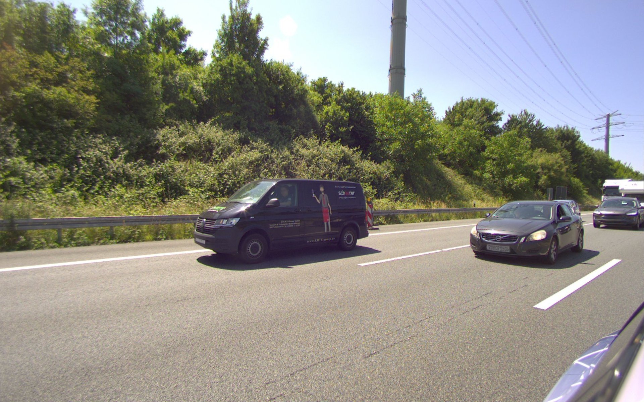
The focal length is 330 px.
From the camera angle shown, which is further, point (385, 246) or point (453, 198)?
point (453, 198)

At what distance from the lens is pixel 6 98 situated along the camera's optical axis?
14.2 m

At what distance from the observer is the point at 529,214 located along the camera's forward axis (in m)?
9.65

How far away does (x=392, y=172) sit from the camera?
95.6 feet

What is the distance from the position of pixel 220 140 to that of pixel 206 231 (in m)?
13.3

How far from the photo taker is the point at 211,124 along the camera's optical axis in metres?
21.2

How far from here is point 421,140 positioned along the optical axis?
27.5 meters

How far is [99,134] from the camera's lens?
16.7 meters

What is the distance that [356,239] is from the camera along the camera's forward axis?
9.50 m

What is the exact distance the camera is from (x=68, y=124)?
14.5 m

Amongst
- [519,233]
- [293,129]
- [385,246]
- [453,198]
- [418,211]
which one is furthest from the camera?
[453,198]

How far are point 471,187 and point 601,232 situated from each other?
20866 mm

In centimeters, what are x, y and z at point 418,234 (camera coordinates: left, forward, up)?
(-405, 1338, -145)

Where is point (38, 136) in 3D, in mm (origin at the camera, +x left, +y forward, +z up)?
(11582, 13789, 2428)

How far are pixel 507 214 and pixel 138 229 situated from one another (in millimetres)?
11814

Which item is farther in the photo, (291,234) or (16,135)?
(16,135)

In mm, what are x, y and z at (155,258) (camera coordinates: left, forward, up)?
(3805, 7833, -1392)

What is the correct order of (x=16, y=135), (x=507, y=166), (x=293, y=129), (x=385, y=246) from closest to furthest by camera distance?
(x=385, y=246) < (x=16, y=135) < (x=293, y=129) < (x=507, y=166)

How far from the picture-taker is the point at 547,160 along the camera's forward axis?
170ft

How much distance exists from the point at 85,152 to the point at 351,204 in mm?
11832

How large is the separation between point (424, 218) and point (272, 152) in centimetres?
1099

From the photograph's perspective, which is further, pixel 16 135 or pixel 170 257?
pixel 16 135

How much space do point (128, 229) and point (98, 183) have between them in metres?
4.04
